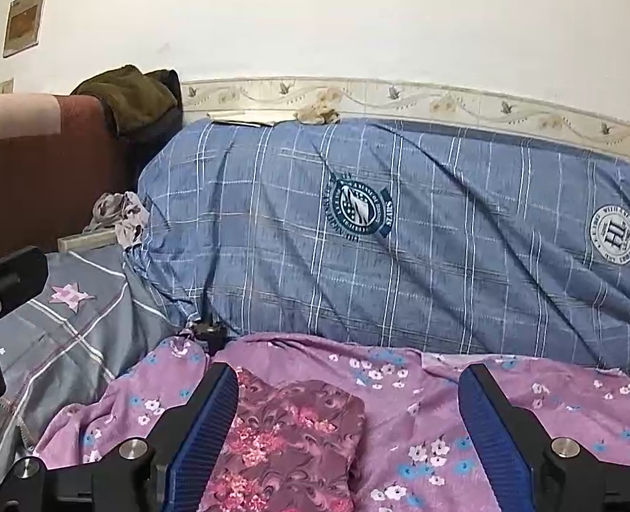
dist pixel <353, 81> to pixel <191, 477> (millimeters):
1039
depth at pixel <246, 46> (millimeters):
1018
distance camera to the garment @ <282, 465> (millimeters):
391
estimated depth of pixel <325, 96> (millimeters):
1003
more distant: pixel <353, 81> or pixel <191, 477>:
pixel <353, 81>
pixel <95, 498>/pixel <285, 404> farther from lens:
pixel <285, 404>
